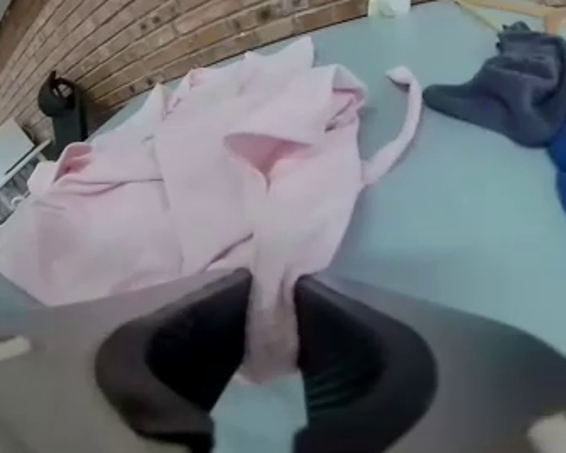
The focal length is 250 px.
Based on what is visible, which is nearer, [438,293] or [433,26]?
[438,293]

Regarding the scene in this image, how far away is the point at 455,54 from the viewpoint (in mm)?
236

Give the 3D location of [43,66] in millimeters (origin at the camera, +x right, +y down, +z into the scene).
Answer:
(-1162, -660, 762)

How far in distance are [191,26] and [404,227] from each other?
0.784 meters

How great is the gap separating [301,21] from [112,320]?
0.714 metres

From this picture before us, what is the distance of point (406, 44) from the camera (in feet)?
0.969

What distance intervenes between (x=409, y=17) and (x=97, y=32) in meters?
1.016

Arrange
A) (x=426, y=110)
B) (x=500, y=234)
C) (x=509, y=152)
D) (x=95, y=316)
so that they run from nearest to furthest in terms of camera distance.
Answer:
(x=95, y=316)
(x=500, y=234)
(x=509, y=152)
(x=426, y=110)

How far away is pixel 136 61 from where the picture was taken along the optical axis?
2.260 feet

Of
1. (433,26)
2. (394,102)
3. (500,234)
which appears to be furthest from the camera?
(433,26)

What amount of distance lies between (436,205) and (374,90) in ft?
0.546

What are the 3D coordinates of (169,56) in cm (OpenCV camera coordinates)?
(-37.7, -53.1, 65.6)

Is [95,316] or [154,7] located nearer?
[95,316]

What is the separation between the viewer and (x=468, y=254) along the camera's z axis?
12.9 cm

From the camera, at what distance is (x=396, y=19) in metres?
0.387

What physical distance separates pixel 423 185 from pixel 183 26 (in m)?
0.788

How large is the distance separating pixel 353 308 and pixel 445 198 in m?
0.117

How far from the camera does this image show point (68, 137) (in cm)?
81.1

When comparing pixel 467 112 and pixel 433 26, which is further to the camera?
pixel 433 26

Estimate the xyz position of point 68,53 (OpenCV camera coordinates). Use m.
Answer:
(-0.910, -0.646, 0.689)

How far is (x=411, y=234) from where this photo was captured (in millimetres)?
150

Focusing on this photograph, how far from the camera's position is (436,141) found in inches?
7.09

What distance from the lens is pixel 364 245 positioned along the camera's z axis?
0.158m
